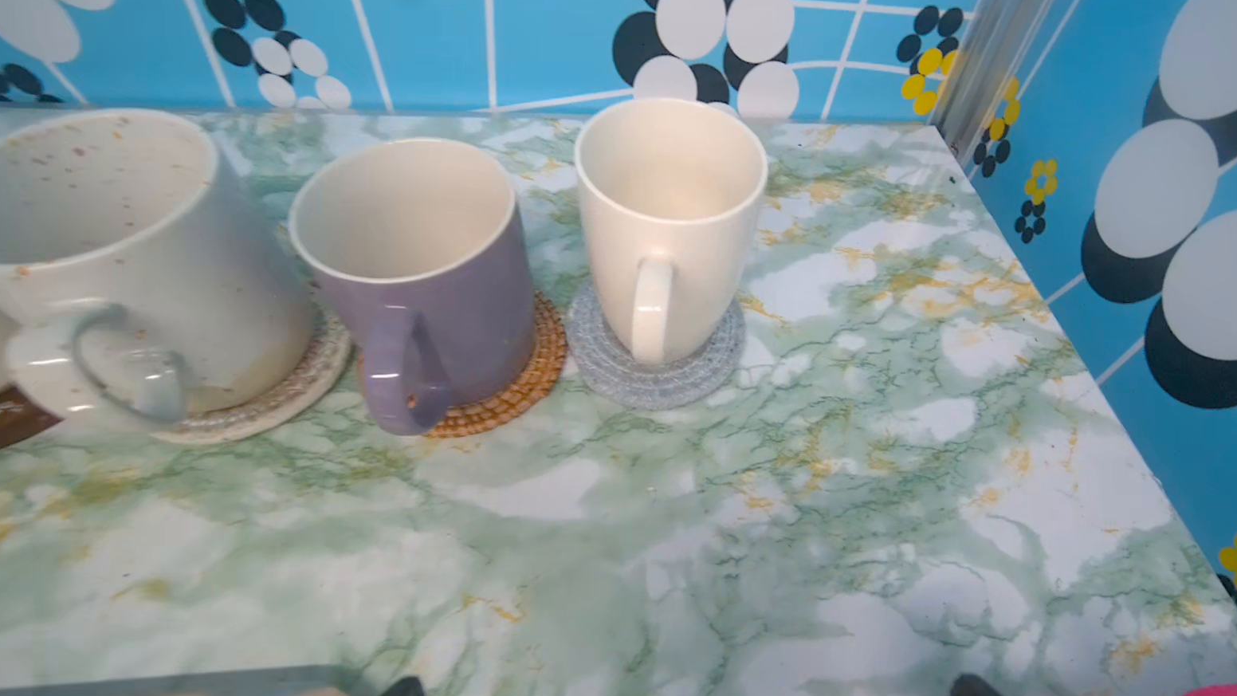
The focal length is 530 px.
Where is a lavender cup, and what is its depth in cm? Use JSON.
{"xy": [402, 218], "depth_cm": 25.8}
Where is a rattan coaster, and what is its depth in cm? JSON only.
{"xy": [477, 417], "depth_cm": 26.8}
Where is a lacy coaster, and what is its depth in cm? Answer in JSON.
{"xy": [642, 387], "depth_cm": 28.4}
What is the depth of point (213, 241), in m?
0.207
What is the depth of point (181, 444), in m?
0.248
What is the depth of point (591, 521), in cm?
24.9
